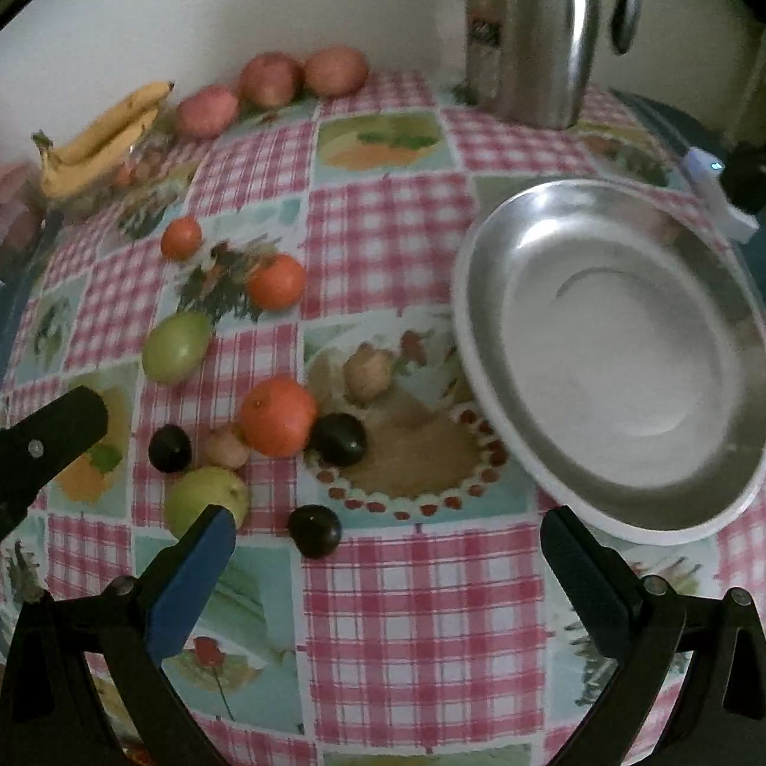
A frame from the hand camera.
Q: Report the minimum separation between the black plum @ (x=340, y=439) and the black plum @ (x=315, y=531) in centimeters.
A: 2.1
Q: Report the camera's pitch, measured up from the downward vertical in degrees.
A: 20
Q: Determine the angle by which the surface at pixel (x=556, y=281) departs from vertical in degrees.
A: 87
